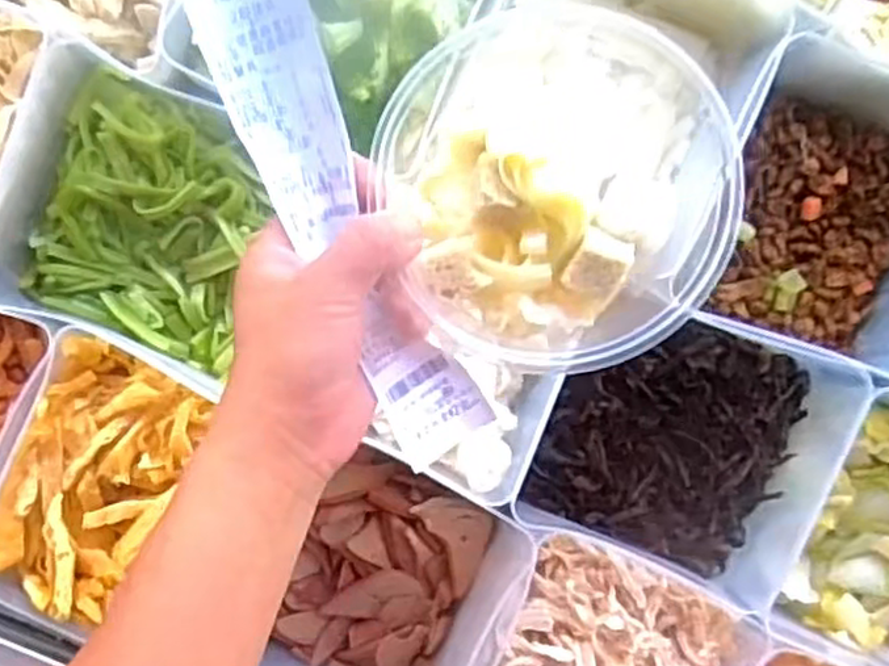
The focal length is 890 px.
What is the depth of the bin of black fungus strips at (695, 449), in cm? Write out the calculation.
Endpoints: (559, 393), (826, 499)
Real span ≈ 20.0 cm
Apparent span = √((826 - 559)² + (499 - 393)²) = 287 px
Depth = focal length × real span / apparent span = 890 × 20.0 / 287 = 62.0 cm
